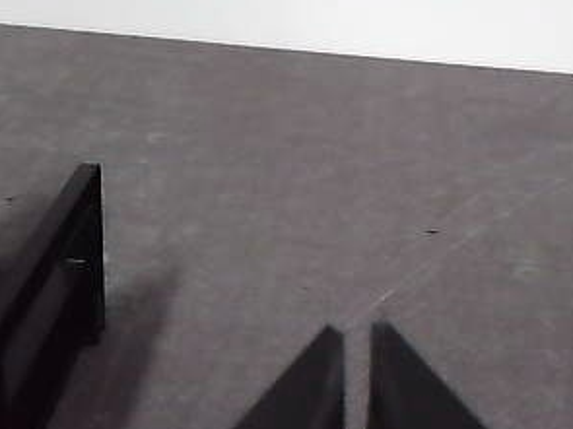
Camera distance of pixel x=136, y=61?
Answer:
around 68.0 centimetres
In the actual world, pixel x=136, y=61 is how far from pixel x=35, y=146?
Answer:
around 16.4 centimetres
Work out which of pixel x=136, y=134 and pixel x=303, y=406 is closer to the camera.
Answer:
pixel x=303, y=406
